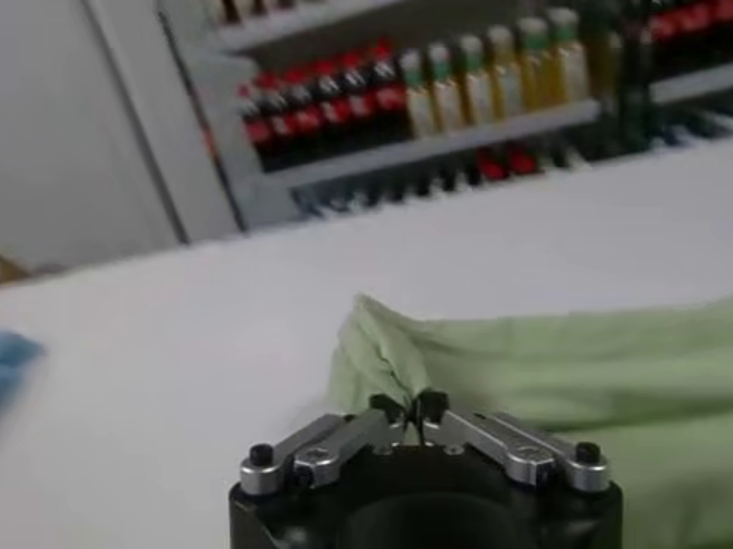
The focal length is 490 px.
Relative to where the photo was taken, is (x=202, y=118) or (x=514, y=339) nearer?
(x=514, y=339)

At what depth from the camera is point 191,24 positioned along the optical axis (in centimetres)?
126.5

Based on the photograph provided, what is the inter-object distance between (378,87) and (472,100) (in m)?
0.23

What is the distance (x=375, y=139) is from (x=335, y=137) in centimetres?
10.4

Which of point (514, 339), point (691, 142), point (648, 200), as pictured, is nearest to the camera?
point (514, 339)

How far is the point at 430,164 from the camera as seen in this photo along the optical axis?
1461 millimetres

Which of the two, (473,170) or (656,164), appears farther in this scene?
(473,170)

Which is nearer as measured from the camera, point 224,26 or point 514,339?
point 514,339

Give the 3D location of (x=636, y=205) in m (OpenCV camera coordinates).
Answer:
(0.241, -0.062, 0.427)

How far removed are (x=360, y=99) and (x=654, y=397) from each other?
1.07m

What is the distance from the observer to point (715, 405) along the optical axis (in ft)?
0.86

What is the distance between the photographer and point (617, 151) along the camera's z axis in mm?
1086

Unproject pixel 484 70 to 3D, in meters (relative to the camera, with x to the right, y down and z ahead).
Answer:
(0.277, -0.477, 1.139)

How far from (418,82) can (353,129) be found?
198 millimetres

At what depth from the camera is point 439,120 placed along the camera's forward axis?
119.9 cm

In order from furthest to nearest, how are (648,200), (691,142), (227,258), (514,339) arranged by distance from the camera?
(691,142) → (227,258) → (648,200) → (514,339)

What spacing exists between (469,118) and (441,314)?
94.5 cm

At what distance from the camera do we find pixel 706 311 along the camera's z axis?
0.29 m

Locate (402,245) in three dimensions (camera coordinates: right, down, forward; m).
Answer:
(0.036, -0.029, 0.491)

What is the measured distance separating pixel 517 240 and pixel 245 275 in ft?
0.93

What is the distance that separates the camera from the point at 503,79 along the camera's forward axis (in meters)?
1.13

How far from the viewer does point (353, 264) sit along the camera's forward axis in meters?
0.48

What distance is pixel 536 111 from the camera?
3.798ft
